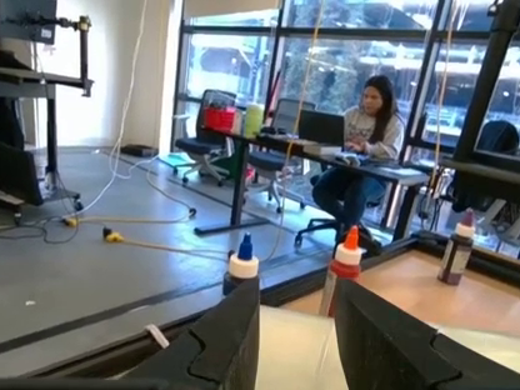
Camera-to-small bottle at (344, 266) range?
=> 43.2 cm.
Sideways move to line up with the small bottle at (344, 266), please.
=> 8.7 cm right.
